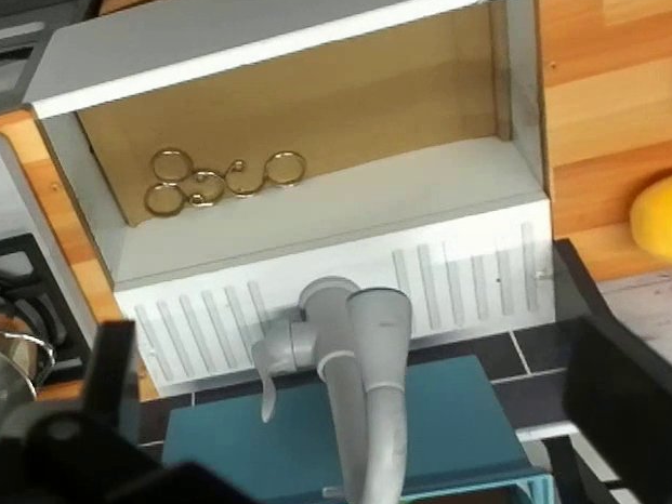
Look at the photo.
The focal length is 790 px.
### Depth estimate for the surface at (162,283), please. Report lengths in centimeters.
That's 59.5 cm.

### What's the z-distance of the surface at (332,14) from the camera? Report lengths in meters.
About 0.518 m.

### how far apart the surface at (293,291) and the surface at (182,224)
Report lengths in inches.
The distance is about 4.7 in.

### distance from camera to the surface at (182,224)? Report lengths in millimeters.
Somewhere near 654 mm.

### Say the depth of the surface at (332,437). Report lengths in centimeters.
54.3 cm, roughly.

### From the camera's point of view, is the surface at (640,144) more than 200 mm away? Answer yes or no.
yes

